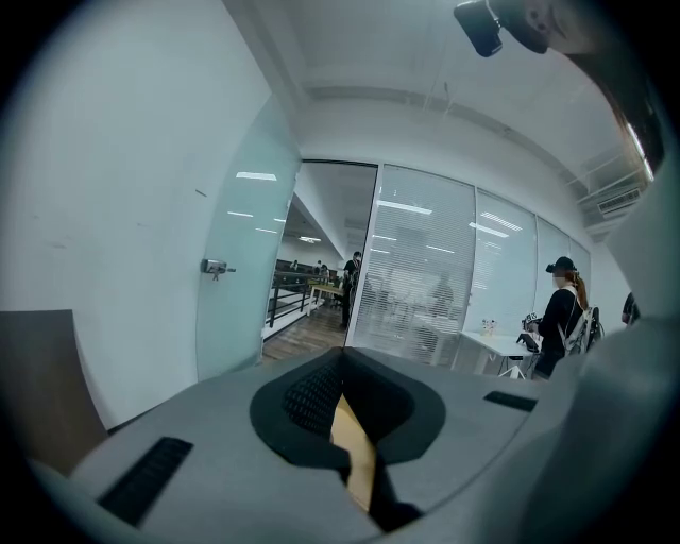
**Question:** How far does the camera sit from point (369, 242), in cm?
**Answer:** 168.4 cm

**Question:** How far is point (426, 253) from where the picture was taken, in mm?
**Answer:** 1605 mm

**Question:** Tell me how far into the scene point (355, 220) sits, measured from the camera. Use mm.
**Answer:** 3936 mm

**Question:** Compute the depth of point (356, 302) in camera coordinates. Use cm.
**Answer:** 164.6 cm

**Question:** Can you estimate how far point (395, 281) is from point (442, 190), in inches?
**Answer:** 49.5 in

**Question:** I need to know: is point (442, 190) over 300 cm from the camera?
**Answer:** no

